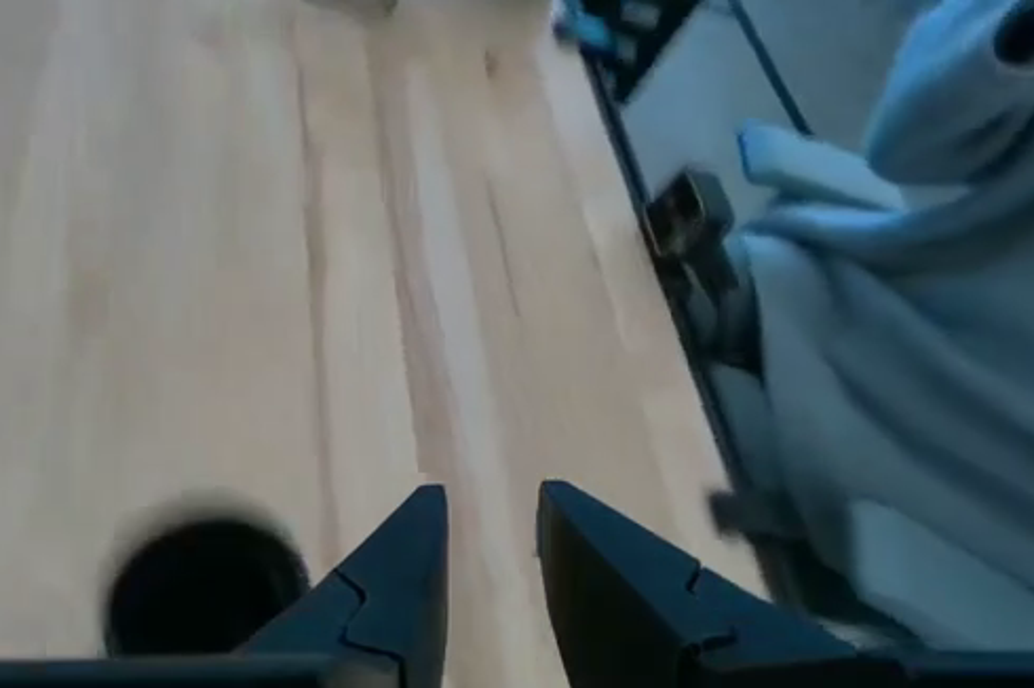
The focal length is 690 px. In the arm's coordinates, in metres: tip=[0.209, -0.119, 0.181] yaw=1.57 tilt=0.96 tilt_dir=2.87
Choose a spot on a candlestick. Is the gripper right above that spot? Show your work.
Candlestick: at (195, 585)
Going straight down, the gripper lands at: (274, 686)
Gap right in the image ~ -0.035 m
Gap up in the image ~ 0.035 m
Image right, in the arm's axes = (cos(yaw), sin(yaw)) = (cos(1.57), sin(1.57)) = (0.001, 1.000)
Image up, in the arm's axes = (-sin(yaw), cos(yaw)) = (-1.000, 0.001)
Move = gap right * image right + gap up * image up = -0.035 * (0.001, 1.000) + 0.035 * (-1.000, 0.001) = (-0.035, -0.035) m
Target = tip + move = (0.209, -0.119) + (-0.035, -0.035) = (0.174, -0.154) m
Length of the move = sqrt((-0.035)**2 + (-0.035)**2) = 0.049 m
Lined up (within 0.02 m)? 0.049 >= 0.02, so no
